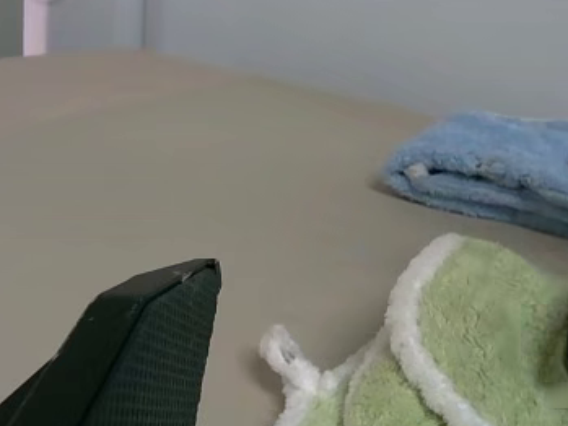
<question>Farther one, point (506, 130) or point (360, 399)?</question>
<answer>point (506, 130)</answer>
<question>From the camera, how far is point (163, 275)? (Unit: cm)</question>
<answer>9.2</answer>
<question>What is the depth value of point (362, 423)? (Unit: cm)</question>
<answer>17.2</answer>
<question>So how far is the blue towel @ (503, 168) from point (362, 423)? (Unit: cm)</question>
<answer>23.1</answer>
